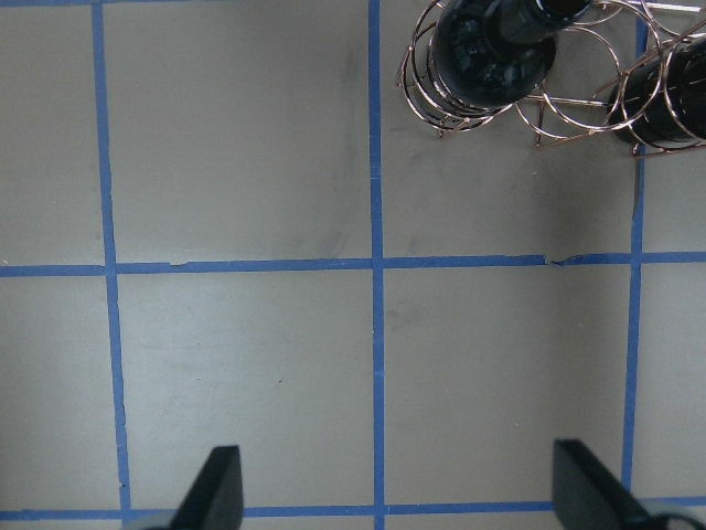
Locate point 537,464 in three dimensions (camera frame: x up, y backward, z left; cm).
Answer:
(-19.4, -48.8, -17.1)

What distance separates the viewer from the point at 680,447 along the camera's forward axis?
1.596 ft

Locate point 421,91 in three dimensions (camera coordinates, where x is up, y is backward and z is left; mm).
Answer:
(120, -360, -44)

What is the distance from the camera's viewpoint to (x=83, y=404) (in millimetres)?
481

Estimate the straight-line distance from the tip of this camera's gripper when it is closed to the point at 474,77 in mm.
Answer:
217

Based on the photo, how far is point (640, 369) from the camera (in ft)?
1.569

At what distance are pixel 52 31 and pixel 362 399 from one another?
43.2 cm

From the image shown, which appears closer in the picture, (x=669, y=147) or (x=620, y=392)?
(x=669, y=147)

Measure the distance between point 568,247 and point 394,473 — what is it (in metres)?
0.268

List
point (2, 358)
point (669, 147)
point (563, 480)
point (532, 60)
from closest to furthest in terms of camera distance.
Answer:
point (563, 480), point (532, 60), point (669, 147), point (2, 358)

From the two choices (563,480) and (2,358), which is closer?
(563,480)

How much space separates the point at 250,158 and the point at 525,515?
0.427m

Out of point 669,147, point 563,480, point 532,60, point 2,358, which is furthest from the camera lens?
point 2,358

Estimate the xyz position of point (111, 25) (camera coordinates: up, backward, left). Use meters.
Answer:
(0.207, -0.446, 0.217)

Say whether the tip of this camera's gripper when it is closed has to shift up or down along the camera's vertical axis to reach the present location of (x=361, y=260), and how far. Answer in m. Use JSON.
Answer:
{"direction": "up", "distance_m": 0.062}

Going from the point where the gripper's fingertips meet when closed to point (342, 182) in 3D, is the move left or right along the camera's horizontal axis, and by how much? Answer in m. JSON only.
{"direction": "left", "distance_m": 0.026}

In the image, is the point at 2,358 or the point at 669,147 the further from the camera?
the point at 2,358

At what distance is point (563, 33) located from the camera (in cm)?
44.6

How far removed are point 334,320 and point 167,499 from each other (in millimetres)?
239

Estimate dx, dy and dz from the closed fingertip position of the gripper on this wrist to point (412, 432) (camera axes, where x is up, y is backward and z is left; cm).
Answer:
(-10.2, -32.5, -3.9)

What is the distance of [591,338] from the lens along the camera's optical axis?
0.475 meters

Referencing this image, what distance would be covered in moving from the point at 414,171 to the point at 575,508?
1.176 ft

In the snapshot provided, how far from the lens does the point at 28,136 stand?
0.455 m

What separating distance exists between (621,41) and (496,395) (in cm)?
33.8

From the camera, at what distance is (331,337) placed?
1.558 feet

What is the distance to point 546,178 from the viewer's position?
460 millimetres

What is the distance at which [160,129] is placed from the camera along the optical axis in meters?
0.455
